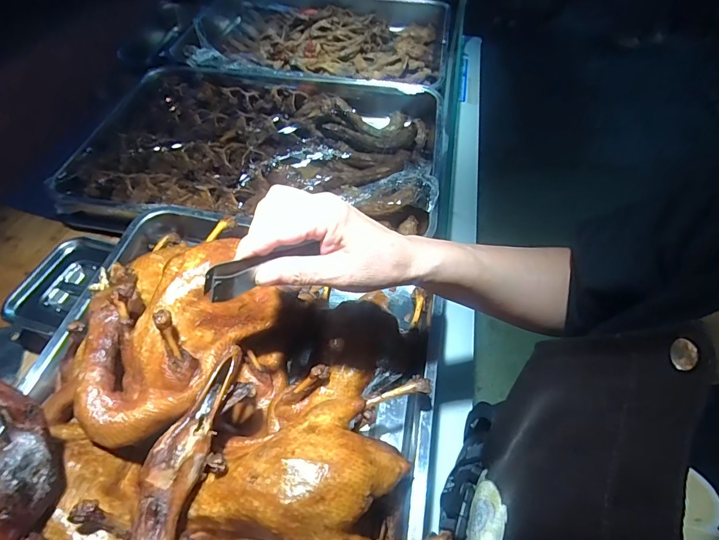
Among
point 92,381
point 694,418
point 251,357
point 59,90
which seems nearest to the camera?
point 694,418

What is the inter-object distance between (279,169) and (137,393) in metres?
0.420

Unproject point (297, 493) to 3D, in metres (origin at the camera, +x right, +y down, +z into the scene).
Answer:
(-0.042, 0.149, 0.266)

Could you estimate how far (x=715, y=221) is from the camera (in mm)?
194

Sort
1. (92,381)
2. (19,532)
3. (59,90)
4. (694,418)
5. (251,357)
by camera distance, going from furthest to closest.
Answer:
1. (59,90)
2. (251,357)
3. (92,381)
4. (19,532)
5. (694,418)

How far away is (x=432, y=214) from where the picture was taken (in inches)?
22.82

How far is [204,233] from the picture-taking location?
52.7 cm

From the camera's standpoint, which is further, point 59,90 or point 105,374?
point 59,90

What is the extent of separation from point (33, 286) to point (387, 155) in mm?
536

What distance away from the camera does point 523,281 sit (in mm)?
319

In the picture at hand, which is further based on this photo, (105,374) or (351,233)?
(105,374)

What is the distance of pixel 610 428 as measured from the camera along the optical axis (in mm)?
205

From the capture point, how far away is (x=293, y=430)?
30.6cm

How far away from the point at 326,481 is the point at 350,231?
170 millimetres

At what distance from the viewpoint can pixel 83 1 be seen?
2.979ft

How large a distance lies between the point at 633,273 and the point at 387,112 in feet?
2.087

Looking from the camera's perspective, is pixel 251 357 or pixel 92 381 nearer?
pixel 92 381

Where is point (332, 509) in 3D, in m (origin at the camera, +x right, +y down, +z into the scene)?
(-0.018, 0.162, 0.270)

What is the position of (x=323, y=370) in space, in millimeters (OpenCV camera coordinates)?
(-32, 89, 352)

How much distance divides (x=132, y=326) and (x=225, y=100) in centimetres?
59.3

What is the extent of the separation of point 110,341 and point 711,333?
397 mm

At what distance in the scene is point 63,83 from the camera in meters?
1.004

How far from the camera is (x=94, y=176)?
624 mm
